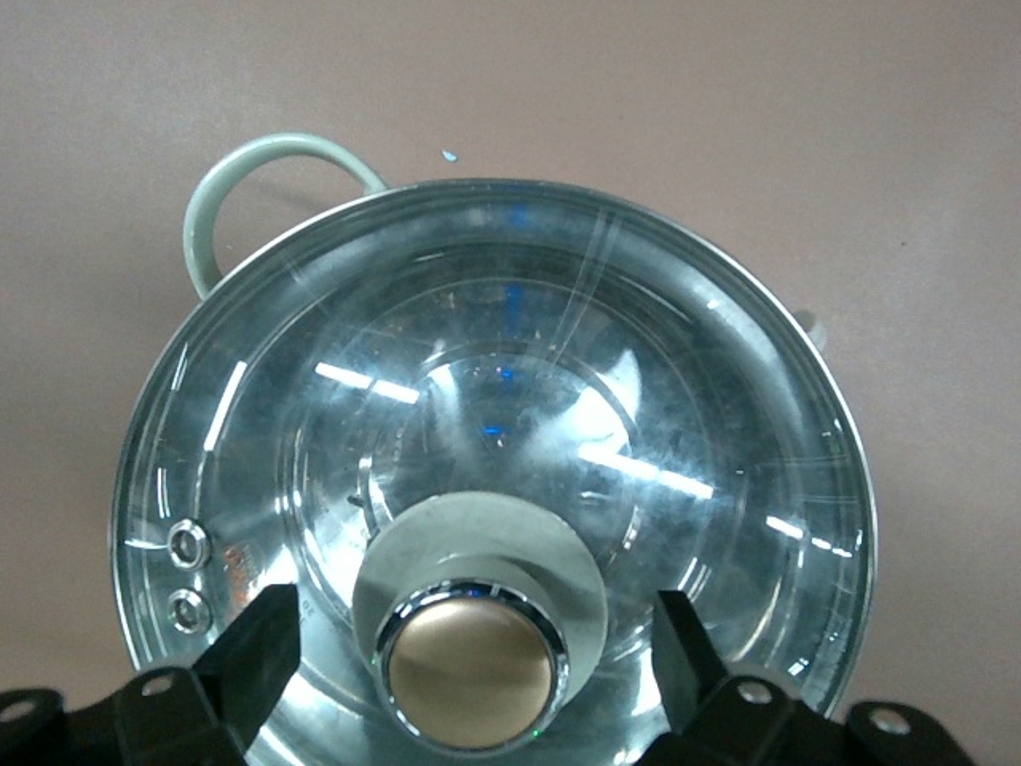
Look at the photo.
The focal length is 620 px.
Query: Toward which side of the frame must the pale loop handle seen at (x=236, y=165) be moved to get to the copper-coloured knob seen at (x=474, y=667)? Say left or right.
Result: right
Query: To put the lid seen at (x=479, y=383) where the pale loop handle seen at (x=236, y=165) is, should it go right or left in the photo?
Result: left
Query: On the screen, which way vertically is the pale loop handle seen at (x=236, y=165) from the copper-coloured knob seen at (x=474, y=667)? Up or down?
Result: up
Query: Looking at the picture, is the pale loop handle seen at (x=236, y=165) down or up from the lid seen at (x=479, y=383)? Just say which.
Result: up
Query: Is the width of the copper-coloured knob seen at (x=474, y=667) shorter than 0.02 m?
Result: nope
Query: In camera depth, does carrying the lid seen at (x=479, y=383) to the copper-coloured knob seen at (x=474, y=667) take it farther from the lens or closer to the lens?
Result: closer
